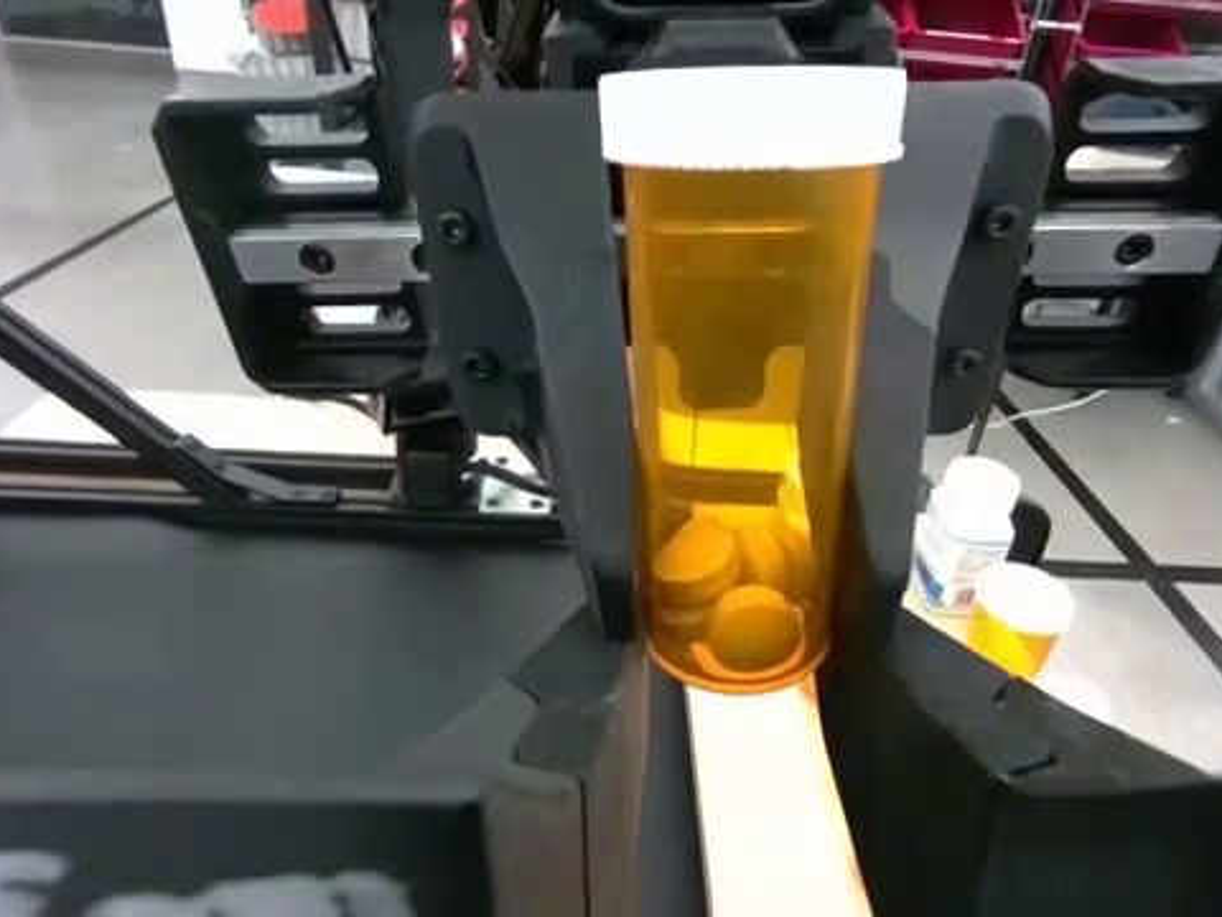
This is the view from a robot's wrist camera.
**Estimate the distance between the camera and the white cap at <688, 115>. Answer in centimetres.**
In camera coordinates, the white cap at <688, 115> has a depth of 6.7cm.

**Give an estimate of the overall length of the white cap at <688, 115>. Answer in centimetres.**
The span of the white cap at <688, 115> along its longest direction is 2.6cm.

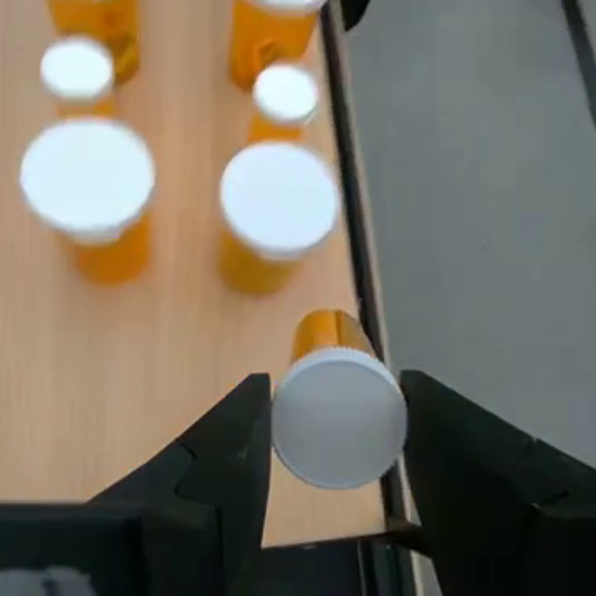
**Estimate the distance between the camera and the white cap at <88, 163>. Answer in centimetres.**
In camera coordinates, the white cap at <88, 163> has a depth of 18.7cm.

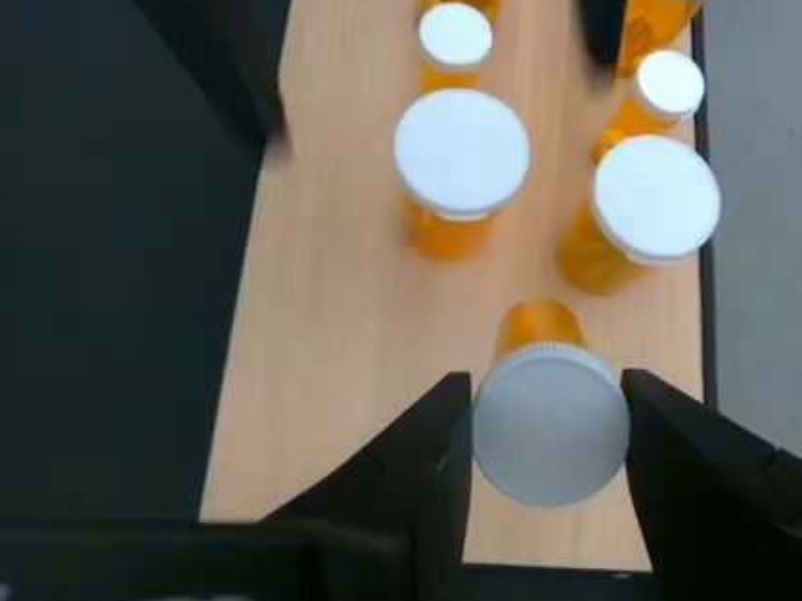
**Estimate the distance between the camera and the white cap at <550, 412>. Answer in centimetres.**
In camera coordinates, the white cap at <550, 412> has a depth of 9.9cm.

